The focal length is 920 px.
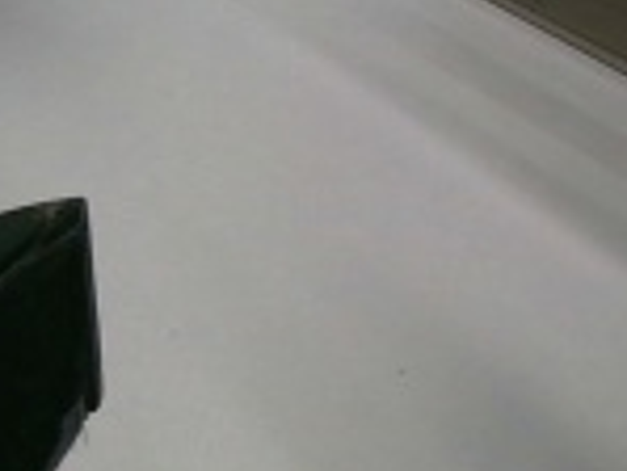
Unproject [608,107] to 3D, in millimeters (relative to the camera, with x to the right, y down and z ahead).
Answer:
(68, -29, 202)

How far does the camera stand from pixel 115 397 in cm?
21.1

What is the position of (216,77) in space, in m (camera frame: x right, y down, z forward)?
(-0.026, -0.043, 0.253)

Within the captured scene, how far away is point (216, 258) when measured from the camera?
0.221 metres

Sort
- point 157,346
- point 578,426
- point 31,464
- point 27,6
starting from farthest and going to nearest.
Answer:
point 27,6 → point 157,346 → point 578,426 → point 31,464

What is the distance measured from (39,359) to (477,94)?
0.520ft

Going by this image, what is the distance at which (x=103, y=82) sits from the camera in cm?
27.0

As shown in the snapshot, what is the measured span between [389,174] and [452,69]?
0.110ft

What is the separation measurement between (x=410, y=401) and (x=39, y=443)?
4.49 inches

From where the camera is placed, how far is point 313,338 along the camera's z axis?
0.657 feet

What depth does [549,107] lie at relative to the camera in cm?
20.8

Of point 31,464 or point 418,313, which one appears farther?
point 418,313

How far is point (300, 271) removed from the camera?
21.0 cm

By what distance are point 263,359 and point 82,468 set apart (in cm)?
4.4

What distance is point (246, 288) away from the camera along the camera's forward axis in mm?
213

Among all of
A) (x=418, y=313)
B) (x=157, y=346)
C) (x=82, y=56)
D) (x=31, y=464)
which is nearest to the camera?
(x=31, y=464)

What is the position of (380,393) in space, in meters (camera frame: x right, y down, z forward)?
(0.014, 0.032, 0.188)

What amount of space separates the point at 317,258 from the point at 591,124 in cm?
6.9

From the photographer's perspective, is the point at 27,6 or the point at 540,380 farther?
the point at 27,6

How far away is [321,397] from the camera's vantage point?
0.630 feet

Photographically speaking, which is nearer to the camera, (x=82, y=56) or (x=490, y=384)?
(x=490, y=384)

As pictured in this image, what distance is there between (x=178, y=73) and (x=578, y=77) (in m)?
0.112

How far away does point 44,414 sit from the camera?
0.080 metres
